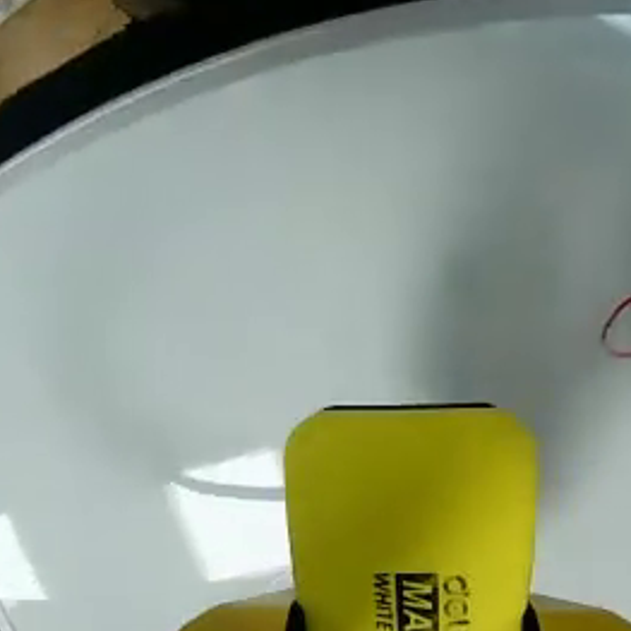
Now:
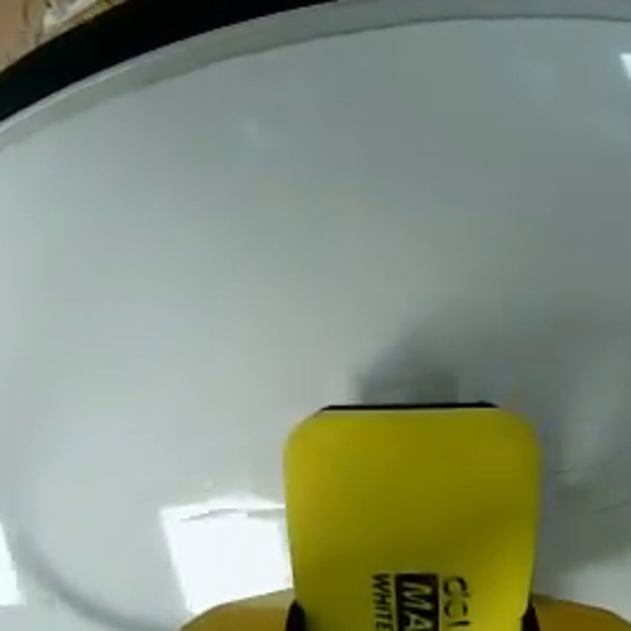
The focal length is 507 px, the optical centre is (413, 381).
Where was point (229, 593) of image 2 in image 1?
hidden
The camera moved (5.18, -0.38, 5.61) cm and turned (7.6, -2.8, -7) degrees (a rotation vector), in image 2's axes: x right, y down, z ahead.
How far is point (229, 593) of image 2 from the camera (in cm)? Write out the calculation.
Match in image 1: hidden, so can't triangulate
Depth by eye ≈ 14.1 cm
